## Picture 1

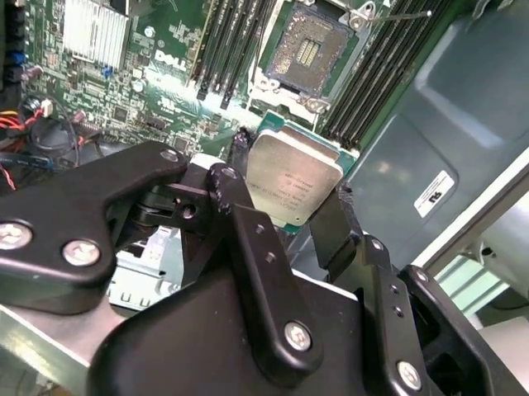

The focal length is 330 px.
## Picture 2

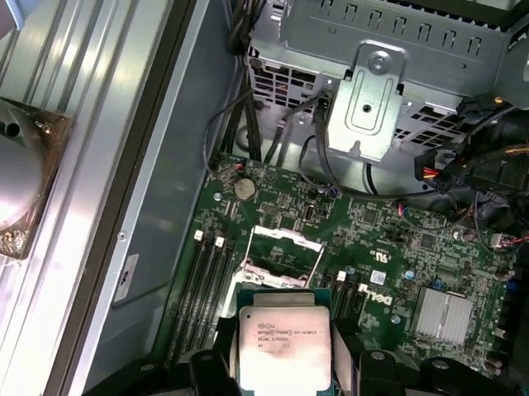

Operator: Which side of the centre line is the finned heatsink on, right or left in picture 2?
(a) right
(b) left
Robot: a
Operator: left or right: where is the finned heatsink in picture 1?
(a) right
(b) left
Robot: b
